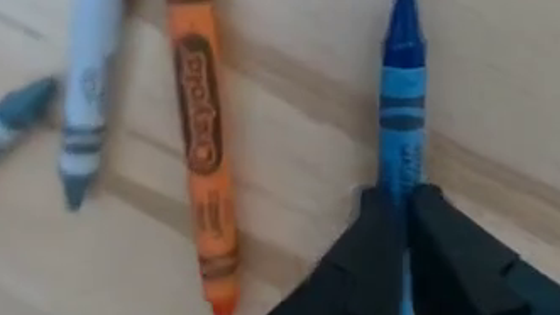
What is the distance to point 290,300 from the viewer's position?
0.066 m

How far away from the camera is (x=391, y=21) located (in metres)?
0.095

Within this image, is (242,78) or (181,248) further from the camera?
(181,248)

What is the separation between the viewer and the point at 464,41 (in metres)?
0.095

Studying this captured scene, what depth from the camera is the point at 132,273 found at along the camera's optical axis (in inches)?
5.65

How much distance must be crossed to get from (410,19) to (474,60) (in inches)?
0.57

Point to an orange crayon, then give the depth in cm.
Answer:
[200,119], 11.3 cm

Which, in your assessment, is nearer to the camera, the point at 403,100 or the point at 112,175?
the point at 403,100

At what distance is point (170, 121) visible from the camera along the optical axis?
0.121 metres

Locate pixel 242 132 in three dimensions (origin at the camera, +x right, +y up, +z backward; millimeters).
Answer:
(-7, 5, -117)

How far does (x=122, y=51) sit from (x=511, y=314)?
9.1 centimetres

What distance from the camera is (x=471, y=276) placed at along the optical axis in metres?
0.068

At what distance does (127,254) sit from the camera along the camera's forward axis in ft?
0.464

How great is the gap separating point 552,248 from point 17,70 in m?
0.120

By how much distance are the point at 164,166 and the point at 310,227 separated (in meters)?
0.035

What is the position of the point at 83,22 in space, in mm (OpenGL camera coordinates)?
(-38, 27, -114)

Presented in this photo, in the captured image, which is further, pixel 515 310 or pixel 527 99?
pixel 527 99

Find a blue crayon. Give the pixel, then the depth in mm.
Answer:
(396, 68), 96 mm

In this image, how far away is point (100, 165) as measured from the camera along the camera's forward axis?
0.132 m
